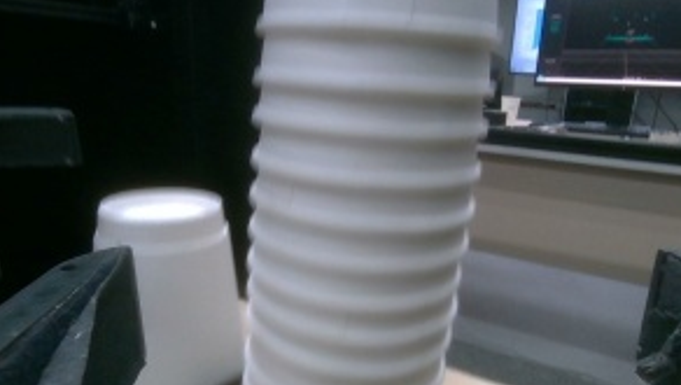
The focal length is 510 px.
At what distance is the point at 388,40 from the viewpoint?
154 millimetres

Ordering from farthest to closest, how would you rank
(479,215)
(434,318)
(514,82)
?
(514,82) > (479,215) > (434,318)

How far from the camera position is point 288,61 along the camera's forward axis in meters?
0.168

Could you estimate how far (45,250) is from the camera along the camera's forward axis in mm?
1412

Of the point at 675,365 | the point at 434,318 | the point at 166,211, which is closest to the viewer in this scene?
the point at 675,365

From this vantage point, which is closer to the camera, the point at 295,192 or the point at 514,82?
the point at 295,192

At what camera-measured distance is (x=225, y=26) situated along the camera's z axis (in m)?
1.541

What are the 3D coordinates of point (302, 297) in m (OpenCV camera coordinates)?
(-0.013, 0.036, 0.169)

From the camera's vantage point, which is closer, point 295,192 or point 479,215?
point 295,192

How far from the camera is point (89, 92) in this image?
56.89 inches

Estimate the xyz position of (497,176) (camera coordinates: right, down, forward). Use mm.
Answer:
(521, -52, 1688)

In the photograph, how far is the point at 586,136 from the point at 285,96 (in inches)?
58.39

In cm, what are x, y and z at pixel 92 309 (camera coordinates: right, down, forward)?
(-3.7, 1.8, 7.4)

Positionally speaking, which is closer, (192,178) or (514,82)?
(192,178)

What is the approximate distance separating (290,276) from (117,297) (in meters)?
0.094

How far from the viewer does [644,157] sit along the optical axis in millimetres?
1354

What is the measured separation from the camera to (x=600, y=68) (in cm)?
177.6

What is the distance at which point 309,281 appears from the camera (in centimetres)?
16.9

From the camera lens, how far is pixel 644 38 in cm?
168.3

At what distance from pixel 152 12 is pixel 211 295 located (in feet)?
4.741

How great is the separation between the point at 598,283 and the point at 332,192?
69.17 inches

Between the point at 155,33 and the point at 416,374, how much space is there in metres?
1.576

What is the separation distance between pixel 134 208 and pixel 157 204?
1.1 cm
